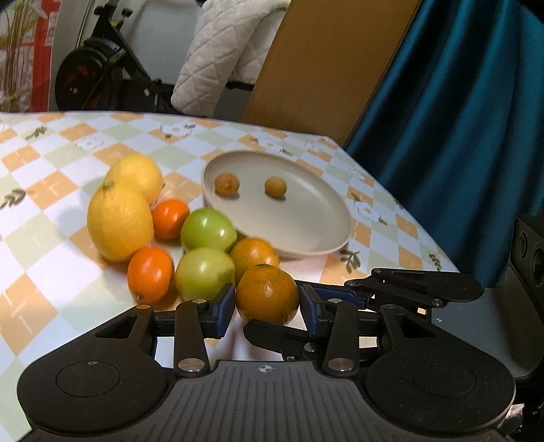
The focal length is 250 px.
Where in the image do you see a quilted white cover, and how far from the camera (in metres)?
[221, 51], 0.646 metres

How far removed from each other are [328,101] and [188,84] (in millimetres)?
450

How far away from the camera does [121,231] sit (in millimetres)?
164

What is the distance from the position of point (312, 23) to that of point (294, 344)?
0.710 m

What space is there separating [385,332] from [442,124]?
658 mm

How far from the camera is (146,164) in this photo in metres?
0.218

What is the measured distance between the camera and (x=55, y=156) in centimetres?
24.6

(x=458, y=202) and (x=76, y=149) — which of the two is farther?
(x=458, y=202)

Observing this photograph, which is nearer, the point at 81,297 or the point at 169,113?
the point at 81,297

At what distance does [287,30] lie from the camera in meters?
0.512

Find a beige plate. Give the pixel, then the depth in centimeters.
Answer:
(316,238), 30.6 centimeters

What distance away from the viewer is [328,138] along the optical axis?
687 millimetres

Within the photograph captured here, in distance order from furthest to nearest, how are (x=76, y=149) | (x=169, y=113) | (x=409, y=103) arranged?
(x=169, y=113), (x=409, y=103), (x=76, y=149)

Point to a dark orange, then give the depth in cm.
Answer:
(267, 294), 14.3 cm

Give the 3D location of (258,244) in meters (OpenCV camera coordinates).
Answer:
(-0.007, 0.012, 0.212)

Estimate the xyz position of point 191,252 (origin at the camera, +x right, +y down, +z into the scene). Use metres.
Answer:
(-0.056, 0.016, 0.184)

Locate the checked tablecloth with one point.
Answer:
(40, 272)

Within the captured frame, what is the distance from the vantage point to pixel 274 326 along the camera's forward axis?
0.436ft

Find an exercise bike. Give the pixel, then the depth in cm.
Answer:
(99, 71), 79.7 cm

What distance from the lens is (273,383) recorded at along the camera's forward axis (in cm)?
5.4

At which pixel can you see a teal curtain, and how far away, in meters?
(458, 135), 0.469 meters

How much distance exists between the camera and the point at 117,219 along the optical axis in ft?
0.527

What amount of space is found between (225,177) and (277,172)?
11.5 centimetres
